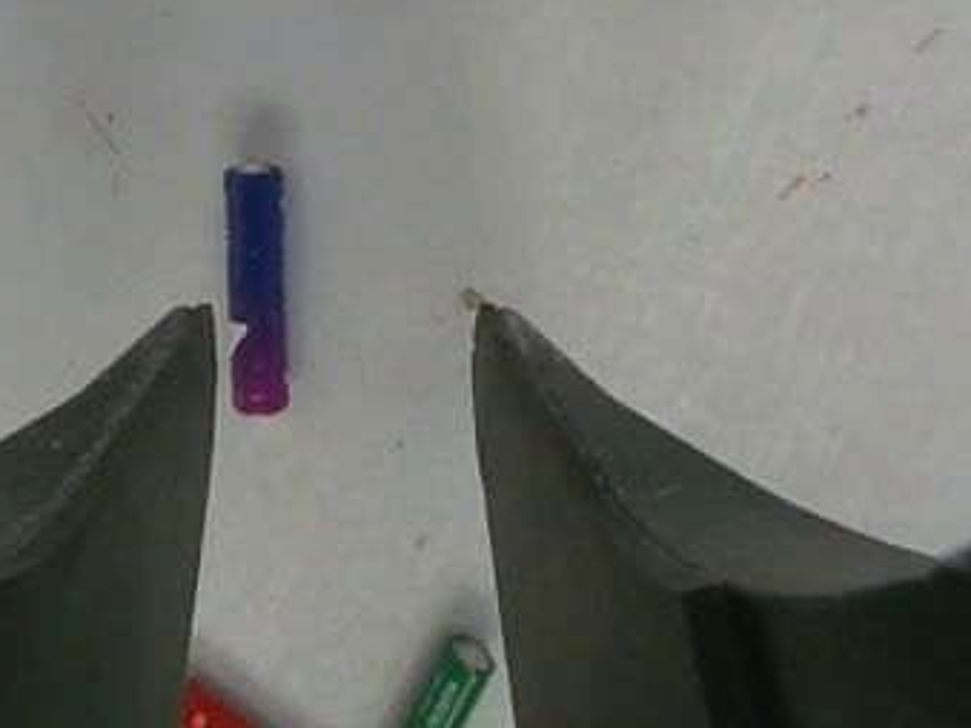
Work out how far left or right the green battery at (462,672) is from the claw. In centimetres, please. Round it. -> From here, 2 cm to the right.
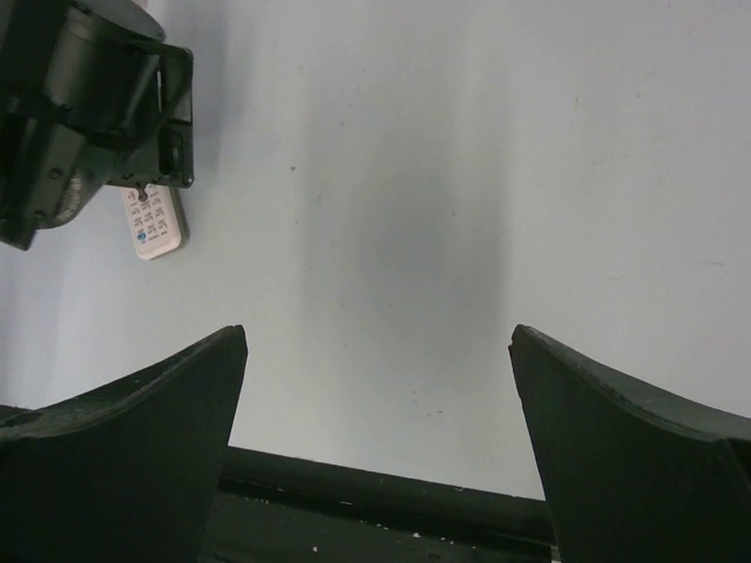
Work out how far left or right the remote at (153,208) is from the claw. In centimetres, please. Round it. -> From here, 21 cm to the left.
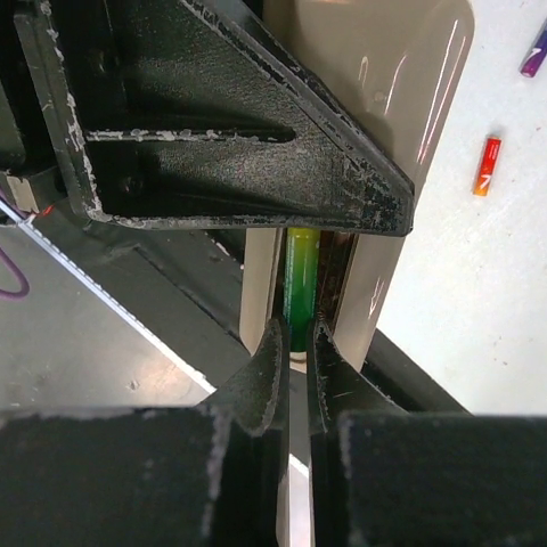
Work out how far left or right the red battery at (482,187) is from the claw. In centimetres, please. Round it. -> From here, 14 cm to the right.
